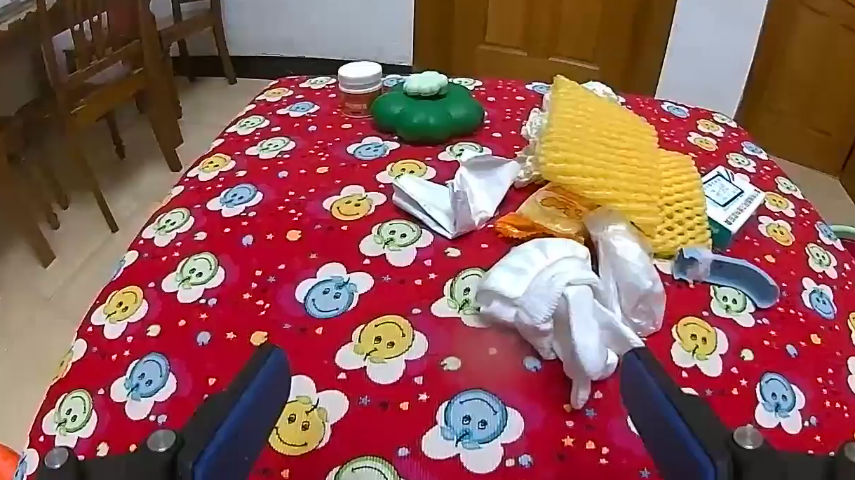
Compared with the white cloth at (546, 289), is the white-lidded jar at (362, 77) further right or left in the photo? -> Left.
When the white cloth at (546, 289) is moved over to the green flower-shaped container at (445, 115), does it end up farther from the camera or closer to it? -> Farther.
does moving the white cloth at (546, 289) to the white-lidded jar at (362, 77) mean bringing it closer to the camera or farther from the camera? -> Farther.
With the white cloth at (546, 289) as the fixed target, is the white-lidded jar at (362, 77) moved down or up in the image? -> Down.
